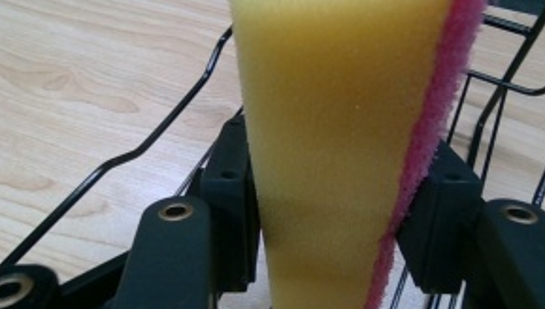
- Which one's nearer, the yellow sponge at column 334, row 97 or the spot at pixel column 12, row 70?
- The yellow sponge at column 334, row 97.
- Which one's nearer, the spot at pixel column 281, row 215 or the spot at pixel column 544, row 68?
- The spot at pixel column 281, row 215.
- Which one's nearer, the spot at pixel column 310, row 253 or the spot at pixel column 114, row 10?
- The spot at pixel column 310, row 253.
